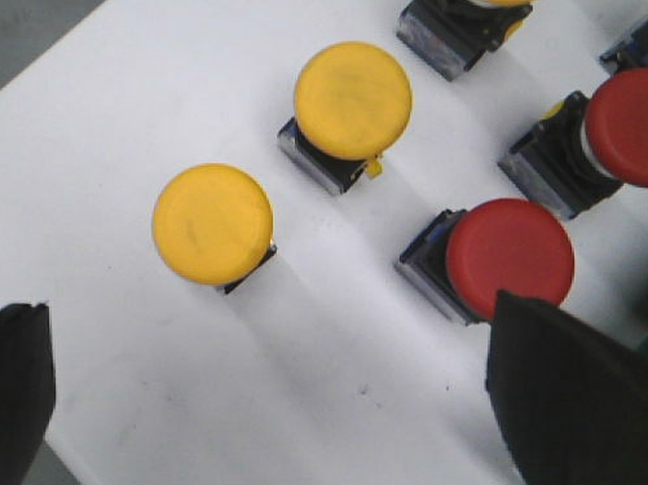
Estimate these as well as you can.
The true width of the yellow button at (352, 98) is 3.7 cm.
Relative to the camera, the yellow button at (352, 98) sits at a depth of 20.1 cm.
